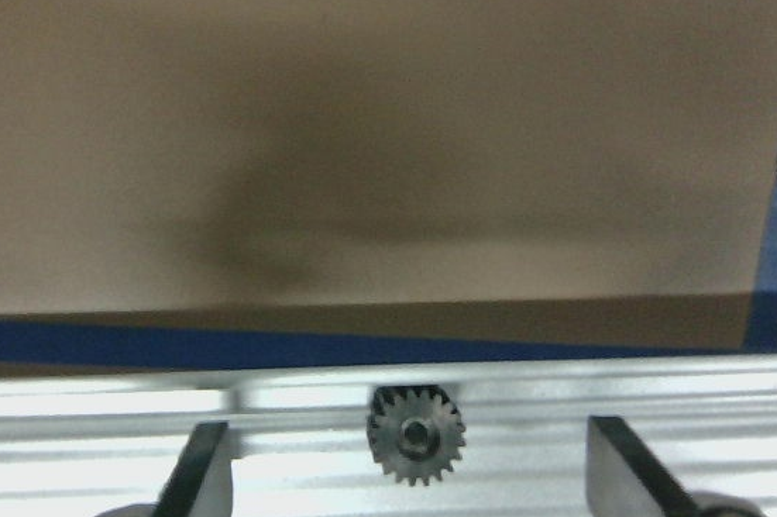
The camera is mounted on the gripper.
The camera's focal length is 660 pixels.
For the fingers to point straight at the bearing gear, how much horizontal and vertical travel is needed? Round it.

right 0 centimeters, then up 1 centimeter

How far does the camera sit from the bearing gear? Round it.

14 centimeters

